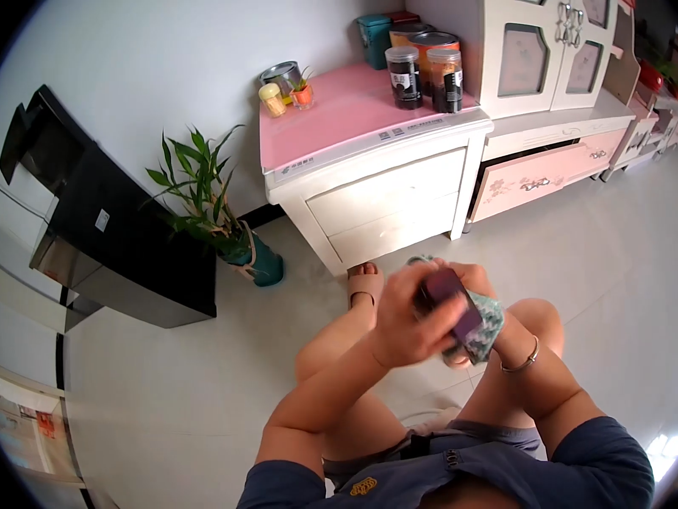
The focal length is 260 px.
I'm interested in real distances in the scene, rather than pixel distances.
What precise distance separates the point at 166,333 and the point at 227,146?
2.429 feet

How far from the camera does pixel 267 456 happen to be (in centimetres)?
22.1

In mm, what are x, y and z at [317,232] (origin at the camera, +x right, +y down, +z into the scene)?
(-47, -48, 579)

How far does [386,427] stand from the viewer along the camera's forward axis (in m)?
0.372

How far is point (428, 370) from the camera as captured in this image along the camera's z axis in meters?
0.638

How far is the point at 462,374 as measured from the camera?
0.628 m

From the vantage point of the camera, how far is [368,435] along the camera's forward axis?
0.353m

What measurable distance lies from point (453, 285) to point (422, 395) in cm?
60.5

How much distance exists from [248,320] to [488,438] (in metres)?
0.872

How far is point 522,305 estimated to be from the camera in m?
0.309

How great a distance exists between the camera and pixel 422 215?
2.126 feet

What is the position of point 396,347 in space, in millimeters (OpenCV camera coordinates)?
(52, 86, 227)

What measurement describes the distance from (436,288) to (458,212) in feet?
1.827

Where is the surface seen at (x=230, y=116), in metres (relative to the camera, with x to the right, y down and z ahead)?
(-0.324, -0.403, 0.641)

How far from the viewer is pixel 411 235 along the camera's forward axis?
0.725 m

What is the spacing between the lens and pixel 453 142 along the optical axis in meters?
0.433
